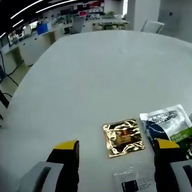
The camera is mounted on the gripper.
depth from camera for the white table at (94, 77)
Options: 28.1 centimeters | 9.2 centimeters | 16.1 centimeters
28.1 centimeters
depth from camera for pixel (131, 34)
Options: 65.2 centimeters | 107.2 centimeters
65.2 centimeters
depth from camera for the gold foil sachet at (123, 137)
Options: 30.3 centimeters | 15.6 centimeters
15.6 centimeters
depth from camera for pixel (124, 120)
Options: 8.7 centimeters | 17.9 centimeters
17.9 centimeters
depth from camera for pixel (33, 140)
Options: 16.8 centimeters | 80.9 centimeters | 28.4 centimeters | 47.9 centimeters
16.8 centimeters
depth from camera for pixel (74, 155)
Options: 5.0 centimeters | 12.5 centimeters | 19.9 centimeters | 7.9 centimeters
7.9 centimeters
